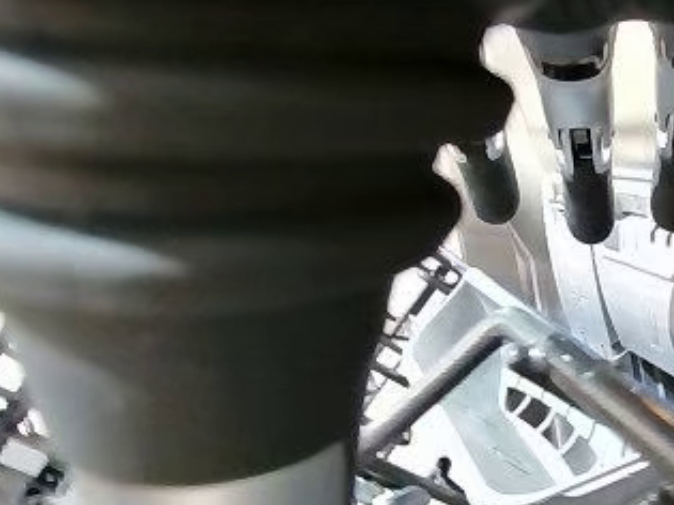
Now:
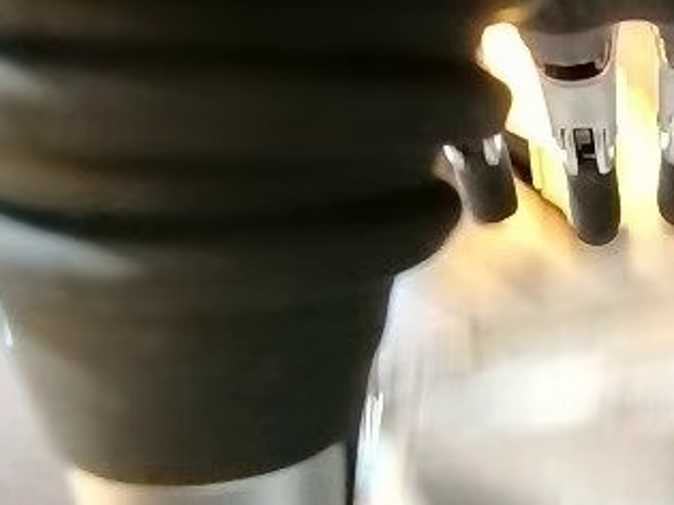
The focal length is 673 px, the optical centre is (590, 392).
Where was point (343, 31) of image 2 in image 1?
on the gripper
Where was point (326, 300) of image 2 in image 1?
on the gripper
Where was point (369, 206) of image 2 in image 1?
on the gripper
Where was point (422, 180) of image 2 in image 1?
on the gripper
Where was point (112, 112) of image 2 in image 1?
on the gripper
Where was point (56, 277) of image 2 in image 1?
on the gripper
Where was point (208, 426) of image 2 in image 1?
on the gripper
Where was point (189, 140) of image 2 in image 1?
on the gripper
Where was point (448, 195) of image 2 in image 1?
on the gripper
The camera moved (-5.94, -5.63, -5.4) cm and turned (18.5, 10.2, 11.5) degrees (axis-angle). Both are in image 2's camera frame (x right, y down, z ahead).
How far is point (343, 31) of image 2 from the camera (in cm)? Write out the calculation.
In image 1: it moves with the camera, so can't triangulate
Depth by eye ≈ 5.1 cm
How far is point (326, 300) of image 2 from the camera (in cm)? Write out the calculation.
In image 1: it moves with the camera, so can't triangulate
Depth by eye ≈ 6.4 cm
